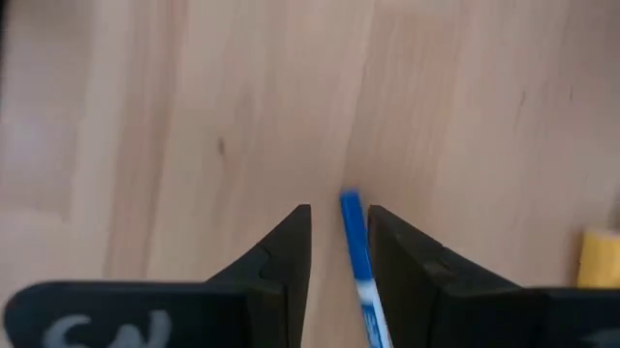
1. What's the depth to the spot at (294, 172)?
Approximately 159 millimeters.
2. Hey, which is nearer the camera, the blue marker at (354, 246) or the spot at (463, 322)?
It's the spot at (463, 322).
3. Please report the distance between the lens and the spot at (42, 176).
153 millimeters.
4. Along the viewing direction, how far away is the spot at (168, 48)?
It's about 158 millimeters away.
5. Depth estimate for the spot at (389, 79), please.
162 millimeters, roughly.
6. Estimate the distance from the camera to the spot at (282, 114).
It's 160 millimeters away.
